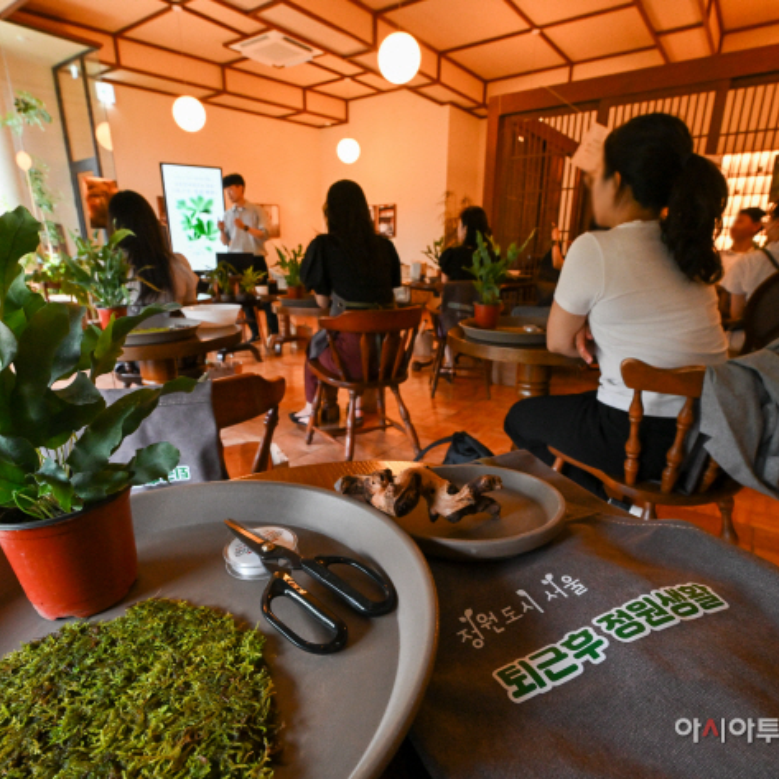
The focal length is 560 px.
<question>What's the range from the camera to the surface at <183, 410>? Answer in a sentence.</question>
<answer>I'd estimate 96 cm.</answer>
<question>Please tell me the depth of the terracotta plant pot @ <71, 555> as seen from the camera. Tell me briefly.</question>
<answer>Around 50 cm.</answer>
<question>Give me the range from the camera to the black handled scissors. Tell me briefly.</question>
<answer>51 cm from the camera.</answer>
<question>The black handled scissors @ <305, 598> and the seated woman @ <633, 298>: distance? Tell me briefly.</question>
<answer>Around 107 cm, point to point.</answer>
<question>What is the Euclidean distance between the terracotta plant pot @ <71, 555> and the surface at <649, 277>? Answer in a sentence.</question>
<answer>It comes to 122 cm.</answer>
